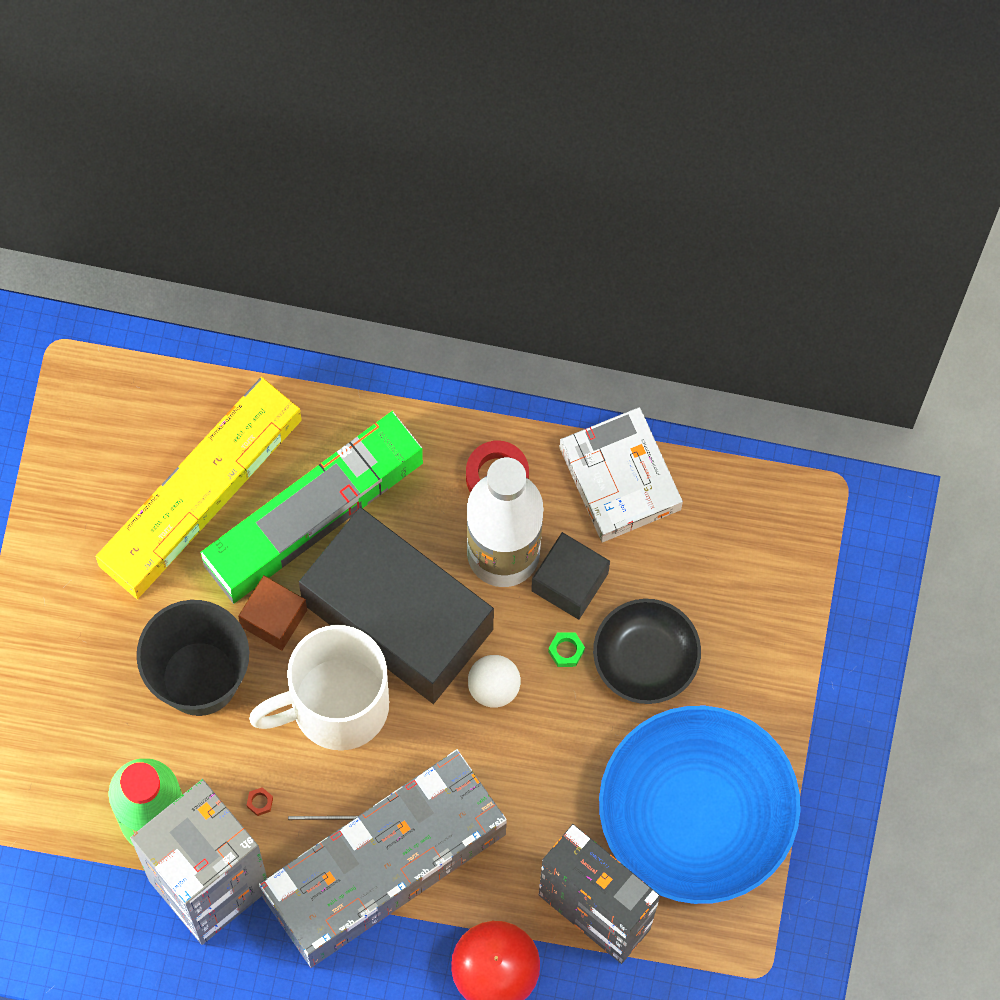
For this image, determine the depth of the box @ (201,861). Report lengths in centimetres.
The camera sees the box @ (201,861) at a depth of 302 centimetres.
I'd like the distance from the camera to the cup @ (193,656). Report lengths in centimetres.
The range from the camera to the cup @ (193,656) is 326 centimetres.
Between the box @ (201,861) and the spot at pixel (460,798), how far is it, in centimetres?
The actual distance between the spot at pixel (460,798) and the box @ (201,861) is close to 25 centimetres.
the depth at the bottle @ (141,793), in centimetres?
From the viewpoint of this photo, the bottle @ (141,793) is 308 centimetres away.
